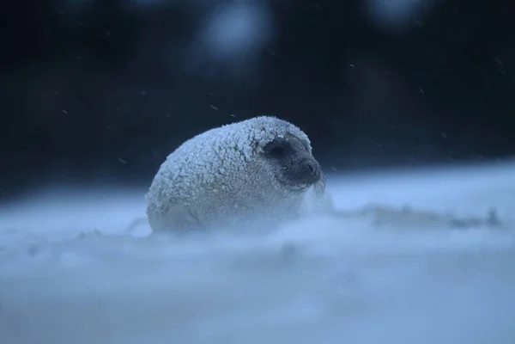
**Question:** How far back from the lens is the white furry seal in m?
**Answer:** ~2.25 meters.

**Question:** So how far away from us is point column 384, row 50 in this picture in m?
**Answer:** ~2.62 meters.

**Question:** Compare the depth of point column 275, row 145 and point column 43, row 141. Which is farther?
**Answer:** Point column 43, row 141.

**Question:** What's the depth to point column 427, row 84 in m?
**Answer:** ~2.65 meters.

**Question:** Distance, the white furry seal seen at column 235, row 178 to point column 43, row 141 in m?
**Answer:** ~0.89 meters.

